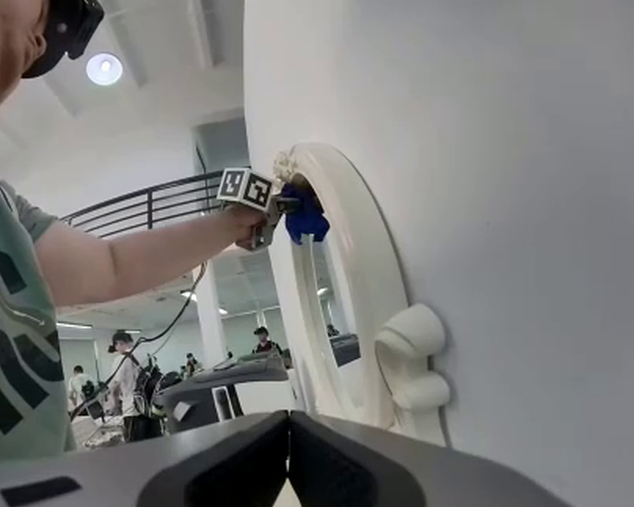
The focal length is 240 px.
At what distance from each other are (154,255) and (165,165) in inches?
151.09

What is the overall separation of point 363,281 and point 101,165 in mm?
4766

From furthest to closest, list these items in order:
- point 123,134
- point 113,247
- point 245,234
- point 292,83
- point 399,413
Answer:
point 123,134 > point 292,83 > point 245,234 > point 113,247 > point 399,413

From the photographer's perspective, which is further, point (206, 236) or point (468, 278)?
point (206, 236)

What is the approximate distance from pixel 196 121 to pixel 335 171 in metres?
4.345

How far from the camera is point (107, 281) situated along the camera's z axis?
0.313m

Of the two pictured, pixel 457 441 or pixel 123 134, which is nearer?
pixel 457 441

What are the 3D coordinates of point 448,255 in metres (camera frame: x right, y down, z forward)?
(0.106, -0.001, 0.183)

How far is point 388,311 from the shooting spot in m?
0.229

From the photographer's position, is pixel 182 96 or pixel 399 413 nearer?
pixel 399 413

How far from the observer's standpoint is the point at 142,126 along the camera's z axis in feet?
10.633

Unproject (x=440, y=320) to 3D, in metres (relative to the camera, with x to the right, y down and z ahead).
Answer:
(0.111, 0.057, 0.196)

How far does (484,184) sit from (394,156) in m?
0.108

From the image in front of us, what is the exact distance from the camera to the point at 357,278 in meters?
0.245

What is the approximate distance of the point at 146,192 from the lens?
298.4 centimetres

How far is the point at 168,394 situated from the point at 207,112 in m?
4.249

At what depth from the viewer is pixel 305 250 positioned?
71.9cm

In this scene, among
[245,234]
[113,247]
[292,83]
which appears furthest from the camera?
[292,83]

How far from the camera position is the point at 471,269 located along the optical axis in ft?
0.528

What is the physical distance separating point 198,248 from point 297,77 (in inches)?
17.25

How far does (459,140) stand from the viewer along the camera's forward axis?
15.3cm

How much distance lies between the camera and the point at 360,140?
0.958ft

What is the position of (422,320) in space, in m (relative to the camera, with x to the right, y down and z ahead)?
(0.093, 0.056, 0.193)
